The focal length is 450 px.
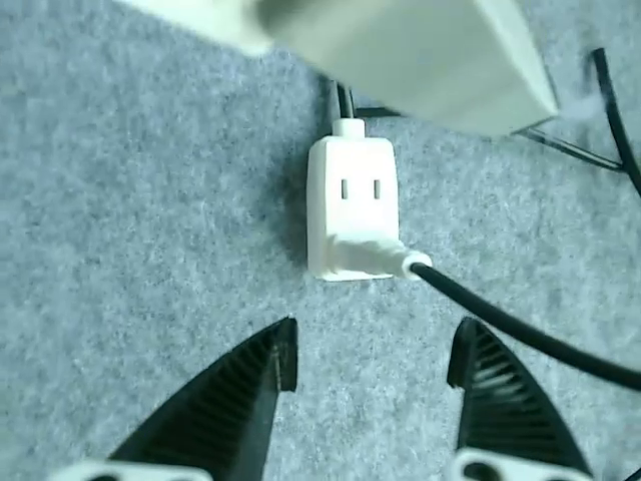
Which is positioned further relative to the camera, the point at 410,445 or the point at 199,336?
the point at 410,445

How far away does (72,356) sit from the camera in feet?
0.499

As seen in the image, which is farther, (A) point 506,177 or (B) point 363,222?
(A) point 506,177

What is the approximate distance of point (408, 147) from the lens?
0.179 meters

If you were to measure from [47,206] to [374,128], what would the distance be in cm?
11.6

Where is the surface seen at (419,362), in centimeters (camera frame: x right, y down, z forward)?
(3.6, 5.0, 18.8)

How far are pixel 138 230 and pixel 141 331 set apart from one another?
35mm

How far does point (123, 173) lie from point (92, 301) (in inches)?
1.73

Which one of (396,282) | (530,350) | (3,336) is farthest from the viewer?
(530,350)

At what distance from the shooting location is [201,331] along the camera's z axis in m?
0.163

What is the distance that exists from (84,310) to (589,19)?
0.232 meters

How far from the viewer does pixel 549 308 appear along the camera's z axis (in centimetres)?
20.3

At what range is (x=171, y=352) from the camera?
0.527 feet

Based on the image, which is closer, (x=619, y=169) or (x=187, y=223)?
(x=187, y=223)

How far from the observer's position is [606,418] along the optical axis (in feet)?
0.717

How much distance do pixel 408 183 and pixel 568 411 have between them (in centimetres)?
13.4

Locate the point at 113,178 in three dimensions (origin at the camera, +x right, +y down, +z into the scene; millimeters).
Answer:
(-73, -21, 151)

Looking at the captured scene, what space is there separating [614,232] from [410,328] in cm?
10.9

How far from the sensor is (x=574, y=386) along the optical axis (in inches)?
8.32

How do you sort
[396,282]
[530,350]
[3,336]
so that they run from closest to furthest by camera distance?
[3,336], [396,282], [530,350]

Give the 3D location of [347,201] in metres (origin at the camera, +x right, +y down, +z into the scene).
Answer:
(0.005, -0.013, 0.152)

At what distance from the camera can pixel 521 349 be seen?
201 millimetres

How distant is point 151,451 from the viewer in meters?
0.075
